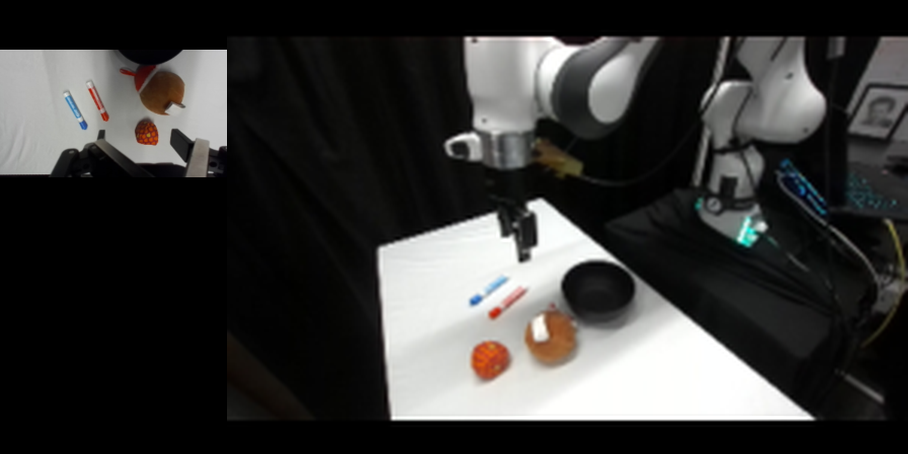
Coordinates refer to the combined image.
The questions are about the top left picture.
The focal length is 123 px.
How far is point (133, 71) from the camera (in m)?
0.323
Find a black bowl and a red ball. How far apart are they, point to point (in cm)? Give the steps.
Black bowl: pixel (147, 56), depth ≈ 28.8 cm
Red ball: pixel (147, 132), depth ≈ 33.2 cm
Offset in the image plane ≈ 18.6 cm
Depth offset = 33.2 - 28.8 = 4.4 cm
Distance = √(offset in the image plane² + depth offset²) = √(18.6² + 4.4²) = 19.1 cm
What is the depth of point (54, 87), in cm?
34.5
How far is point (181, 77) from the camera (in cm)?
32.5
